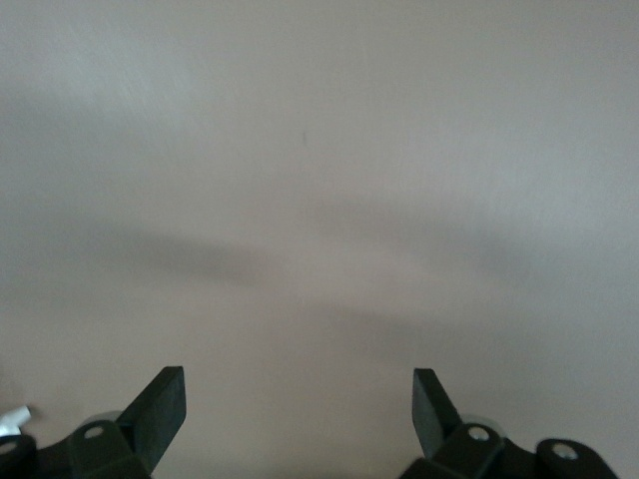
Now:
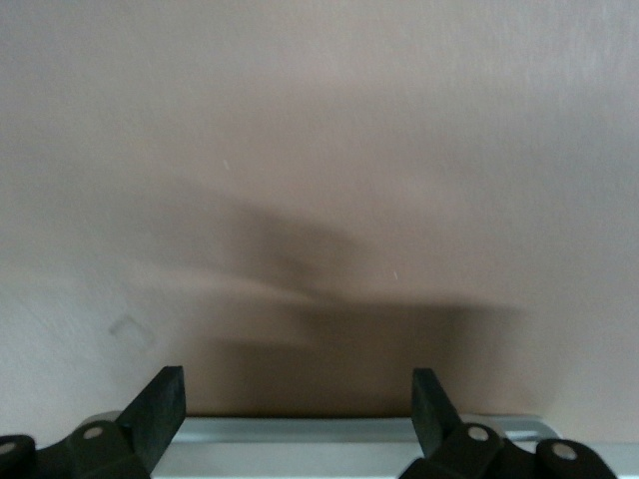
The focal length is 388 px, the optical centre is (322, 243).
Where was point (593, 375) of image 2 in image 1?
out of view
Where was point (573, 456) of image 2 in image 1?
on the gripper
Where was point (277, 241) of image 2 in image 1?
out of view
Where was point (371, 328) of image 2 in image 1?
out of view
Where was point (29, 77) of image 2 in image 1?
[285, 444]
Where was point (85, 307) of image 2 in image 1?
out of view
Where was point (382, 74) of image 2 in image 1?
hidden
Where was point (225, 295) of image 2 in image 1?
out of view
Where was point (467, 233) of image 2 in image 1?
out of view
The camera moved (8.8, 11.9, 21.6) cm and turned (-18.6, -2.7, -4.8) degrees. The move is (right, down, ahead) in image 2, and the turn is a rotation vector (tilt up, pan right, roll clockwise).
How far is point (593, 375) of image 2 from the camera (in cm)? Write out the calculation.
In image 1: out of view, so can't triangulate
Depth ≈ 23.1 cm
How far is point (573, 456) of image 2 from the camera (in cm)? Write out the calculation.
In image 1: it moves with the camera, so can't triangulate
Depth ≈ 9.2 cm
